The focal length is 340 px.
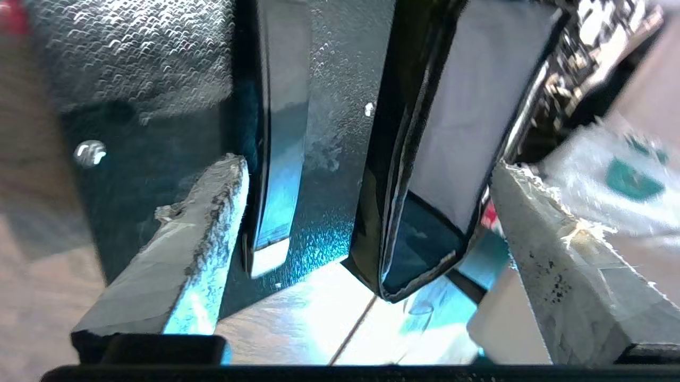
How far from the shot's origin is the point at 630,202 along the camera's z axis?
1.869 ft

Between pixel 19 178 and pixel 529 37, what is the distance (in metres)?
0.444

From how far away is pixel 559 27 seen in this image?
304 millimetres

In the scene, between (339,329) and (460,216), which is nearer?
(460,216)

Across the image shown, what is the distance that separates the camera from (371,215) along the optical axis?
310mm

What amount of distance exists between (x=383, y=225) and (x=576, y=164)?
486 mm

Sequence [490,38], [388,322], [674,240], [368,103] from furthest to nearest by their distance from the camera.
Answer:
[388,322] > [674,240] > [490,38] > [368,103]

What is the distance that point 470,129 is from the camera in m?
0.411

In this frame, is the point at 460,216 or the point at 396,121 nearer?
the point at 396,121

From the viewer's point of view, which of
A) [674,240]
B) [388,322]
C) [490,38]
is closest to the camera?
[490,38]

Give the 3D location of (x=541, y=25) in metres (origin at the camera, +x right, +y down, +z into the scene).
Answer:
(0.193, -0.158, 0.318)

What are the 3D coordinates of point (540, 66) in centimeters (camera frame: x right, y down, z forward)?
(19.9, -12.4, 33.1)

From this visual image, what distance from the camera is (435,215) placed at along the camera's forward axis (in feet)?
1.629

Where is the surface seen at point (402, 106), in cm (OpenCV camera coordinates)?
(4.7, -6.3, 25.0)

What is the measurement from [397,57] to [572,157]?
52.3 cm

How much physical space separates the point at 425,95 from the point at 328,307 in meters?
0.495

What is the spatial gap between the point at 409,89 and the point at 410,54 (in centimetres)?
2.3

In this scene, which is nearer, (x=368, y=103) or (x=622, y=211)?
(x=368, y=103)

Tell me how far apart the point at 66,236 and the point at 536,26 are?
45.7 centimetres

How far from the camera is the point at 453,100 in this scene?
1.381 feet

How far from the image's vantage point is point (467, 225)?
459mm

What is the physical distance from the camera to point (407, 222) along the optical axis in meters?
0.496

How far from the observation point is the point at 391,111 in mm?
256
